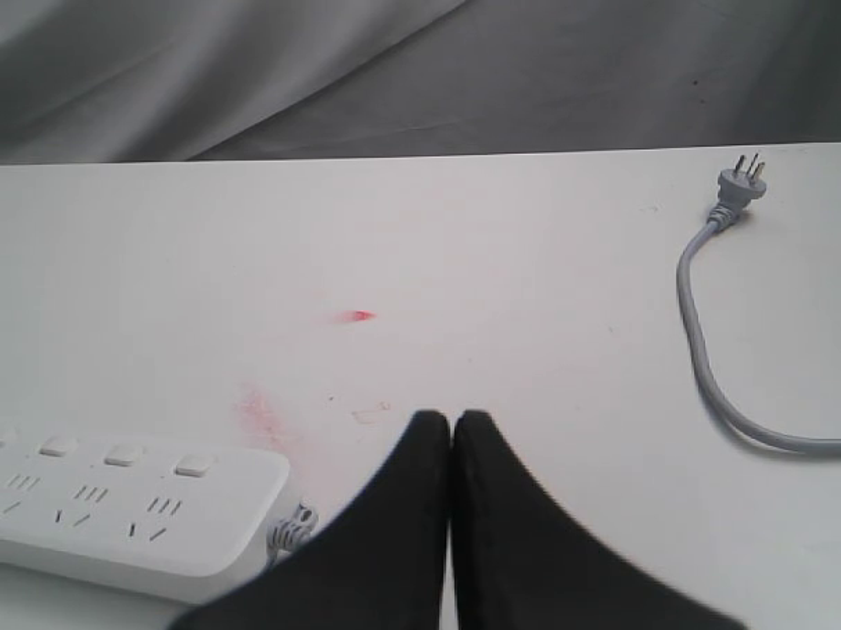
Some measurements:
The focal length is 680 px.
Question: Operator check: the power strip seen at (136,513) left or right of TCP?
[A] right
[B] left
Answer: [B] left

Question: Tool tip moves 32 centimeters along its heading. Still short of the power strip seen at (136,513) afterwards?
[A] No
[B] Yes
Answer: [A] No

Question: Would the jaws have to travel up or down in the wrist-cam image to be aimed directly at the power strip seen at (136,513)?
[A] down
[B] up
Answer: [A] down

